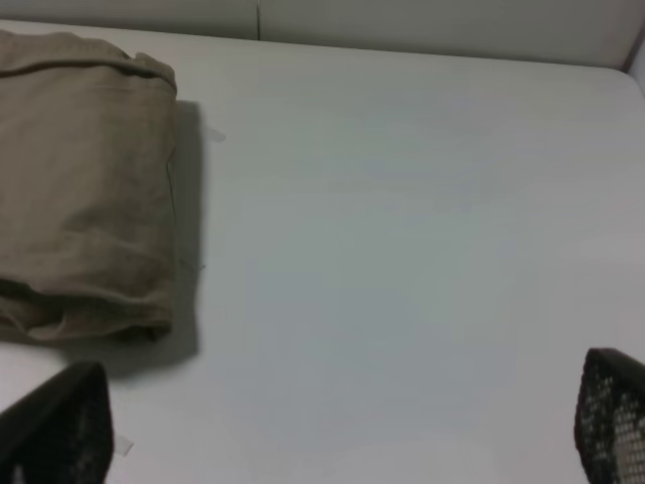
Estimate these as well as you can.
**Which has the lower depth value, the spot at pixel [132, 448] or the spot at pixel [313, 88]?**
the spot at pixel [132, 448]

**Which has the lower depth value, the spot at pixel [197, 129] or the spot at pixel [91, 57]?**
the spot at pixel [91, 57]

**Which has the lower depth value, the spot at pixel [50, 281] or the spot at pixel [163, 277]?**
the spot at pixel [50, 281]

